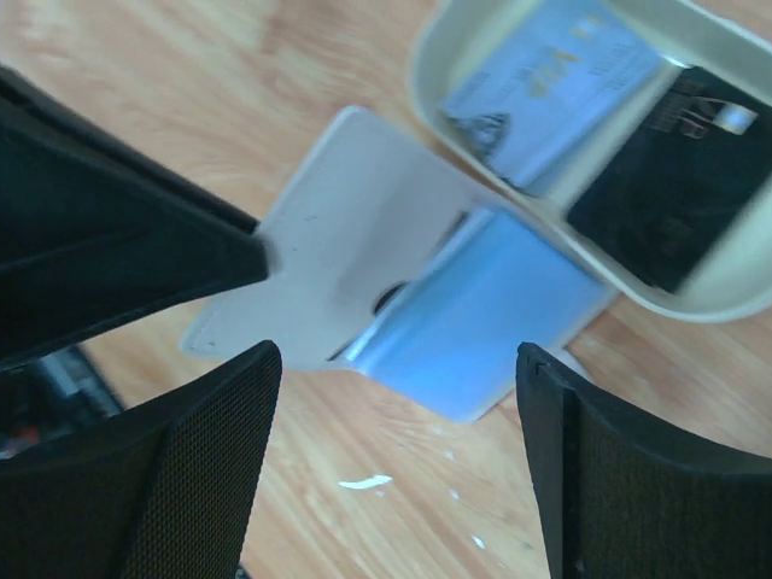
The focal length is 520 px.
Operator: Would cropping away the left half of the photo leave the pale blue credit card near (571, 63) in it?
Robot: yes
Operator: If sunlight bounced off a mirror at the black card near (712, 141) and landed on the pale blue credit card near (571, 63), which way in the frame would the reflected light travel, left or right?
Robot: left
